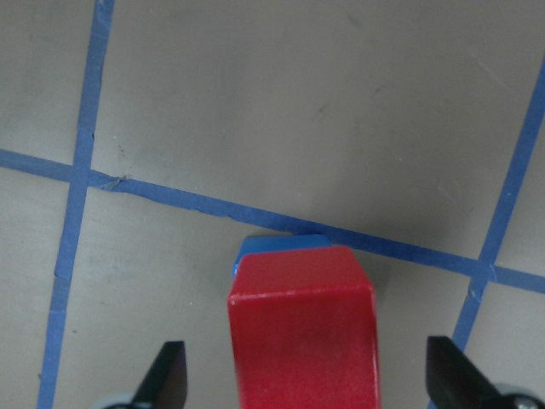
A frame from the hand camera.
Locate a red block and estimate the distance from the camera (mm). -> x=302, y=333, 133 mm
